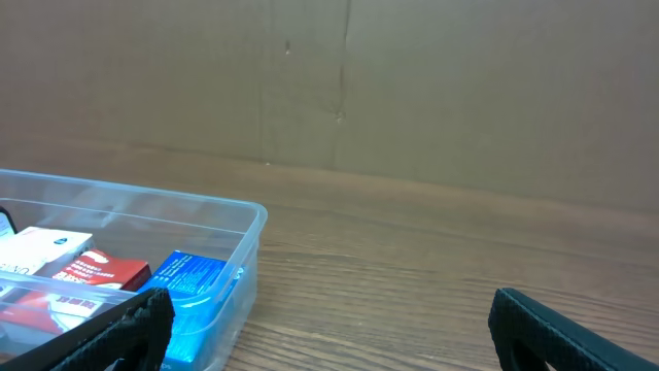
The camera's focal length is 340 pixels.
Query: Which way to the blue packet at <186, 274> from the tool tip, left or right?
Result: That's left.
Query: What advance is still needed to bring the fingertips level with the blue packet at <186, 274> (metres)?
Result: The blue packet at <186, 274>: 0.175 metres.
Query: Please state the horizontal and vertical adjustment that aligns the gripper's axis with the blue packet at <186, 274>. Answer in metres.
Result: It's 0.132 metres left and 0.135 metres down in the gripper's frame.
